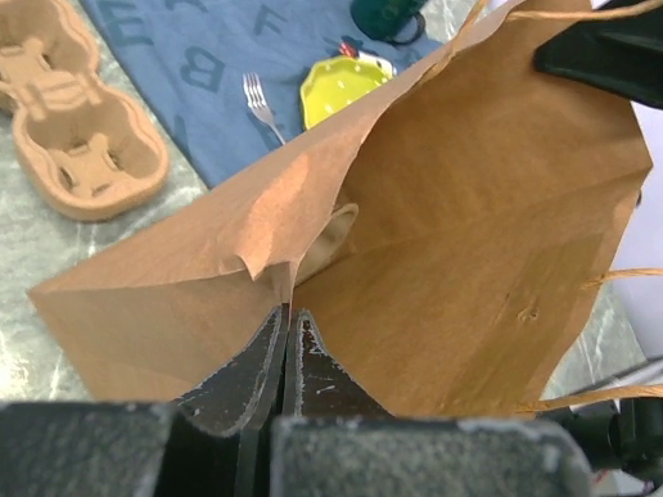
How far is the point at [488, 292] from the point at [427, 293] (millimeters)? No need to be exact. 38 mm
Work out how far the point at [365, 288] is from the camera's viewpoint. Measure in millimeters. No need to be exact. 340 mm
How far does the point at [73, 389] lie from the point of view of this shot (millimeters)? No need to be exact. 374 mm
